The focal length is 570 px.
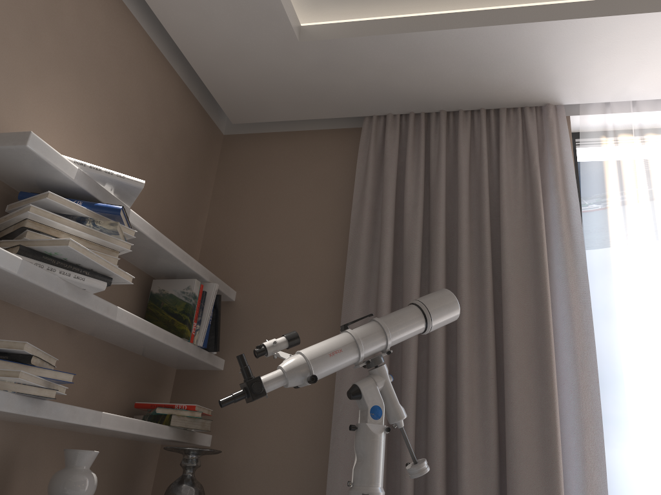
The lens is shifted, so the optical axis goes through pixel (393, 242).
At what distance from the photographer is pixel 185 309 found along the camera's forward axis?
7.47ft

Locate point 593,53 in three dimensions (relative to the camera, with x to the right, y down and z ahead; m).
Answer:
(0.85, -0.80, 2.41)

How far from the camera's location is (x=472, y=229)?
2.54 m

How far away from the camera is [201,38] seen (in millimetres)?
2449

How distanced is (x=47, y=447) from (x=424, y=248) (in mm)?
1601

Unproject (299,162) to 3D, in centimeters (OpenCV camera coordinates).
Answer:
(-49, -42, 296)

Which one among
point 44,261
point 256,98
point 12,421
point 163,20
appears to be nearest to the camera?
point 44,261

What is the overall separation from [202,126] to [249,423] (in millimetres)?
1483

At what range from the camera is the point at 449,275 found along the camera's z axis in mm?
2491

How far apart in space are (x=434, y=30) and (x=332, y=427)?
5.48ft

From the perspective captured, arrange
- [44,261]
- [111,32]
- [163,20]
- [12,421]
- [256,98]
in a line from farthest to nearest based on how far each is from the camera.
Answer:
1. [256,98]
2. [163,20]
3. [111,32]
4. [12,421]
5. [44,261]

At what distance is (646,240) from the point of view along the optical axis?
8.12 feet

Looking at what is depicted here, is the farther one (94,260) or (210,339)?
(210,339)

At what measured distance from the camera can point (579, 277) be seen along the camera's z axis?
2357mm

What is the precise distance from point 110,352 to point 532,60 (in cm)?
209

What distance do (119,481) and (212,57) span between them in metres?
1.81

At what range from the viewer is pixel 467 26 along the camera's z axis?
91.2 inches

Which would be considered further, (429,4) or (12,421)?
(429,4)

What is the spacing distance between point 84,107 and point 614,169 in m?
2.21

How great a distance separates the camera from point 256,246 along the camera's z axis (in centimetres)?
280

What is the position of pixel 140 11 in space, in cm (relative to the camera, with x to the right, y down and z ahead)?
(-106, -97, 239)

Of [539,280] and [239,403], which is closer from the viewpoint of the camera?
[539,280]

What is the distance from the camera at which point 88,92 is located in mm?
2070
